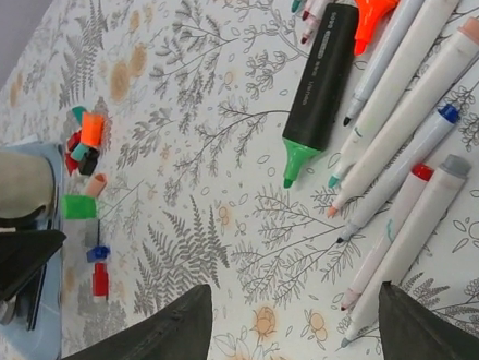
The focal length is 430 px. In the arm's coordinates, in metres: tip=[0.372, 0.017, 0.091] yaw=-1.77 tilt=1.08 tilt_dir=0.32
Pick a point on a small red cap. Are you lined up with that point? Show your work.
Small red cap: at (99, 280)
Going straight down, the gripper lands at: (408, 279)
Error right in the picture ~ -0.345 m
Error up in the picture ~ -0.023 m
Picture right, in the arm's axes = (cos(yaw), sin(yaw)) = (cos(-1.77), sin(-1.77)) = (-0.198, -0.980)
Picture up, in the arm's axes = (-sin(yaw), cos(yaw)) = (0.980, -0.198)
Move = error right * picture right + error up * picture up = -0.345 * (-0.198, -0.980) + (-0.023) * (0.980, -0.198) = (0.046, 0.343) m
Goal = tip + move = (0.372, 0.017) + (0.046, 0.343) = (0.418, 0.360) m
Length of the move = sqrt(0.046**2 + 0.343**2) = 0.346 m
Lined up (within 0.02 m)? 0.346 >= 0.02, so no
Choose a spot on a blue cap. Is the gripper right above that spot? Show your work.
Blue cap: at (447, 111)
Going straight down, the gripper lands at: (408, 279)
Error right in the picture ~ 0.024 m
Error up in the picture ~ 0.074 m
Picture right, in the arm's axes = (cos(yaw), sin(yaw)) = (cos(-1.77), sin(-1.77)) = (-0.198, -0.980)
Picture up, in the arm's axes = (-sin(yaw), cos(yaw)) = (0.980, -0.198)
Move = error right * picture right + error up * picture up = 0.024 * (-0.198, -0.980) + 0.074 * (0.980, -0.198) = (0.068, -0.038) m
Goal = tip + move = (0.372, 0.017) + (0.068, -0.038) = (0.440, -0.021) m
Length of the move = sqrt(0.068**2 + (-0.038)**2) = 0.078 m
Lined up (within 0.02 m)? 0.078 >= 0.02, so no
